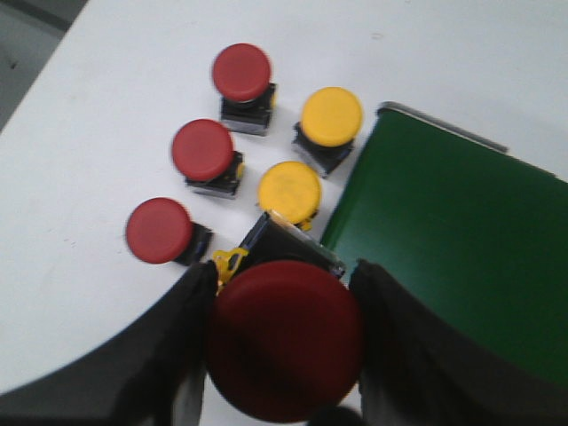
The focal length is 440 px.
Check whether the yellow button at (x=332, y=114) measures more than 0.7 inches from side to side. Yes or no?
yes

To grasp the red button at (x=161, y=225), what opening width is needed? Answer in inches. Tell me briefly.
Best guess: 1.5 inches.

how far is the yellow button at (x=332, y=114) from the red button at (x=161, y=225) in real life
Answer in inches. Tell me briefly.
They're about 4.8 inches apart.

